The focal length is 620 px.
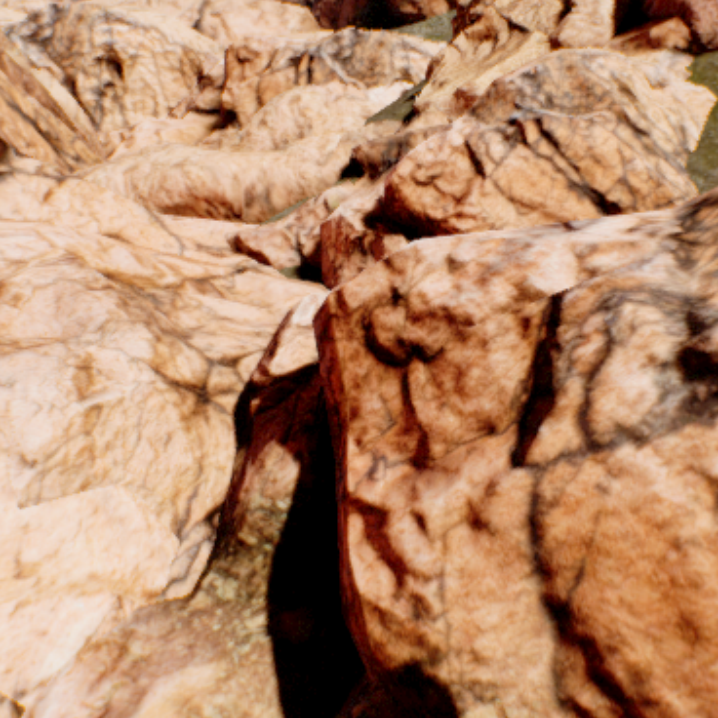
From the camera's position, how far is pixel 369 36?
34878mm

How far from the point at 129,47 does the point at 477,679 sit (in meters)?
52.7

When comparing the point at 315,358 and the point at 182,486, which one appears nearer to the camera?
the point at 182,486

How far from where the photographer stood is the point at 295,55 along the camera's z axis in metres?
35.4

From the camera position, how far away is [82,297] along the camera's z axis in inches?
434

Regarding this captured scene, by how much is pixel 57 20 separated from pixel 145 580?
53491mm

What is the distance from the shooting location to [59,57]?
47512 mm

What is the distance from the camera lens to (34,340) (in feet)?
34.8

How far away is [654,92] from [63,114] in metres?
25.3

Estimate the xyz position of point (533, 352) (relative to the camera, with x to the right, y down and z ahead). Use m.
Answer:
(1.82, -0.10, 6.39)

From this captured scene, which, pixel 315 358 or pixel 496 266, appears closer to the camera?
pixel 496 266

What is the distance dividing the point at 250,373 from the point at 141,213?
6.86 metres

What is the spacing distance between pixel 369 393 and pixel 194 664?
3.86m

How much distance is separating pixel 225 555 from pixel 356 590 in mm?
2966

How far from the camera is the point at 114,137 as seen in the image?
38.2 meters

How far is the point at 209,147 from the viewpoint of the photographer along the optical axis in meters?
35.8

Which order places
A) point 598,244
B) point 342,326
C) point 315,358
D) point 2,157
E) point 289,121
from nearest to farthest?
point 598,244 → point 342,326 → point 315,358 → point 2,157 → point 289,121

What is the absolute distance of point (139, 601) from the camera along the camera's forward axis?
9.01 m

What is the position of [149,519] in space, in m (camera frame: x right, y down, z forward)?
(-2.93, 2.21, 9.43)

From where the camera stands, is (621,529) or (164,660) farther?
(164,660)

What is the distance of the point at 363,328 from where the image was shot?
310 inches

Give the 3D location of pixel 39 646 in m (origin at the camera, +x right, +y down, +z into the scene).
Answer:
(-3.87, 3.45, 8.43)

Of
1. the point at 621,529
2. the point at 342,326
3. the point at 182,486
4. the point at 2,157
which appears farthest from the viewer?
the point at 2,157
